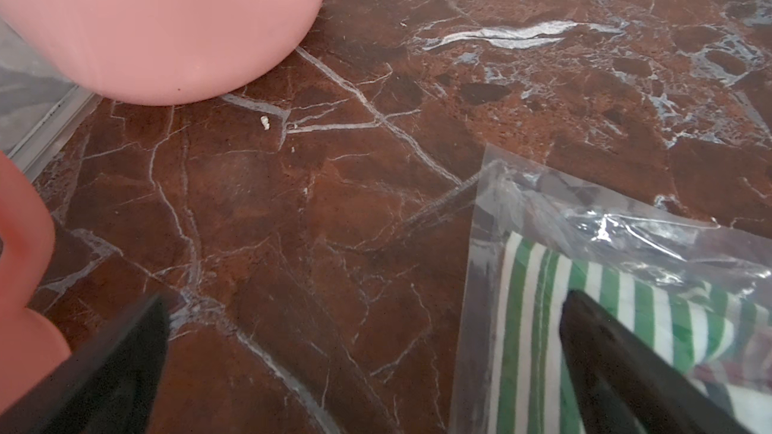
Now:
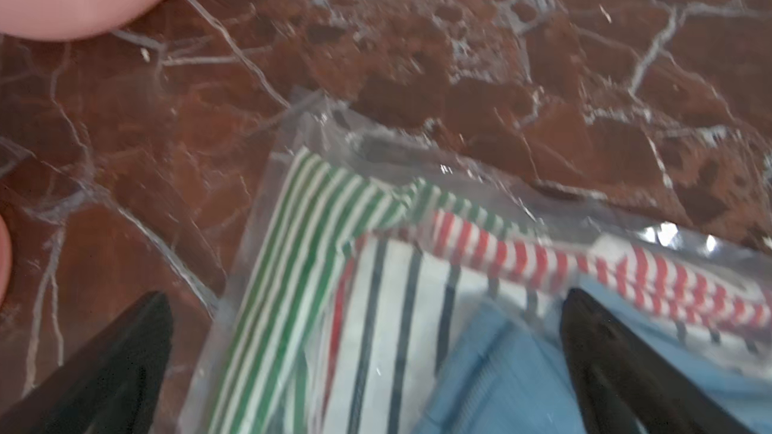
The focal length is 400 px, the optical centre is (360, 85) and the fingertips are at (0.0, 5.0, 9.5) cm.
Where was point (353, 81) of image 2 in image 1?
[537, 148]
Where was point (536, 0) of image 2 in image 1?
[736, 49]
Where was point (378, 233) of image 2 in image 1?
[705, 373]
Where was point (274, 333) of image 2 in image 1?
out of view
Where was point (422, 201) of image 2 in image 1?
[746, 322]
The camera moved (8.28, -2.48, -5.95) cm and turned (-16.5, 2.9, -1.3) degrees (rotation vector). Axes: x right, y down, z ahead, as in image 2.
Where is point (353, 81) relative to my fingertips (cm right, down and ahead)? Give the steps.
Match in image 1: (537, 148)
Lens distortion: small
Corrected for the turn = (537, 148) rotated by (16.5, -2.9, 1.3) degrees = (512, 36)
Disparity in x = 512 − 353 = 159 px
Pixels from centre = 512 − 360 = 152 px
Depth = (focal length × move right − pixels from centre × move ahead) / disparity = (400 × 8.28 − 152 × (-5.95)) / 159 = (3312 − (-904.4)) / 159 = 4216.4 / 159 = 26.5 cm
Right of the camera = (x − centre x) × depth / focal length = (353 − 360) × 26.5 / 400 = -0.5 cm
Down from the camera = (y − centre y) × depth / focal length = (81 − 85) × 26.5 / 400 = -0.3 cm
Offset = (right, down, depth) − fingertips = (-0.5, -0.3, 26.5) − (0.0, 5.0, 9.5) = (-0.5, -5.3, 17.0) cm
Between the fingers? no
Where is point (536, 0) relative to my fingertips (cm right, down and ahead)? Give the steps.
Match in image 1: (736, 49)
Lens distortion: small
Corrected for the turn = (736, 49) rotated by (16.5, -2.9, 1.3) degrees = (724, -60)
Disparity in x = 724 − 536 = 188 px
Pixels from centre = 724 − 360 = 364 px
Depth = (focal length × move right − pixels from centre × move ahead) / disparity = (400 × 8.28 − 364 × (-5.95)) / 188 = (3312 − (-2165.8)) / 188 = 5477.8 / 188 = 29.1 cm
Right of the camera ≈ 12.8 cm
Down from the camera ≈ -5.8 cm
Offset = (right, down, depth) − fingertips = (12.8, -5.8, 29.1) − (0.0, 5.0, 9.5) = (12.8, -10.8, 19.6) cm
Between the fingers? no
